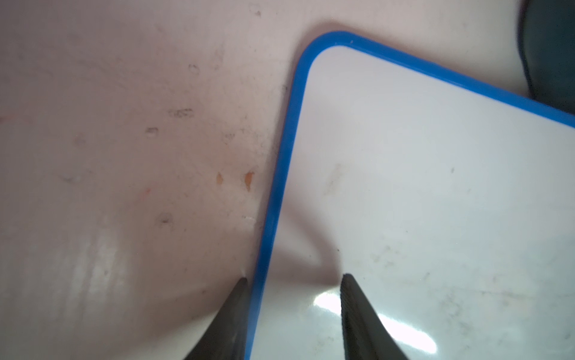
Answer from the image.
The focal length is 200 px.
the blue-rimmed whiteboard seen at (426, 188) depth (mm) = 103
the blue-rimmed whiteboard alignment move from the tool axis (mm; positive means right and up) = [+71, +37]
